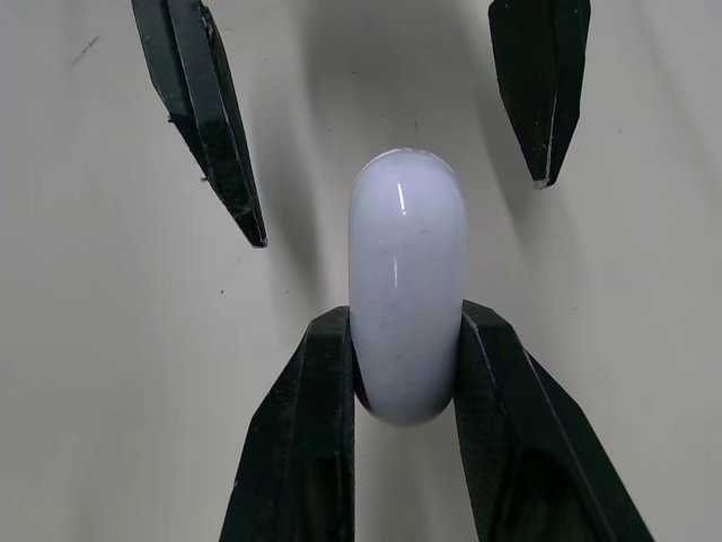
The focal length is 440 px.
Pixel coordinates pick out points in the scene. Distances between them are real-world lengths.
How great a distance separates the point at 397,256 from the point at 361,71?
0.398 ft

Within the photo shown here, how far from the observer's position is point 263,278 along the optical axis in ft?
0.480

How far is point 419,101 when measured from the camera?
0.164 m

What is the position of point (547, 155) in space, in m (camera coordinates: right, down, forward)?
(0.047, -0.030, 0.111)

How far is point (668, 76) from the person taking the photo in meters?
0.171

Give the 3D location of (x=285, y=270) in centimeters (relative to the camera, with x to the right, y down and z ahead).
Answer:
(-2.5, -0.1, 14.7)

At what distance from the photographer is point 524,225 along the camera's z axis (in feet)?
0.504

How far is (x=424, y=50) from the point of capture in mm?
170

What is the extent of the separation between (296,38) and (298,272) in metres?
0.093

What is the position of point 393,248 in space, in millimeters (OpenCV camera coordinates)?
(5, -4, 71)

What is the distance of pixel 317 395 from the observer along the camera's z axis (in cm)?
6.5

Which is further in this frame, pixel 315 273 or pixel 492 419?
pixel 315 273

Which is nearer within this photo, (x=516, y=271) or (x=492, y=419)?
(x=492, y=419)

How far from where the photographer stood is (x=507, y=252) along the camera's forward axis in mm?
151

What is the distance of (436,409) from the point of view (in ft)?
0.261

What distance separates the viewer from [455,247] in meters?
0.074

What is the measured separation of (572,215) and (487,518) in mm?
120

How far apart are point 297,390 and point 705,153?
181 millimetres

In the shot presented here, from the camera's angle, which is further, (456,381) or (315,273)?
(315,273)
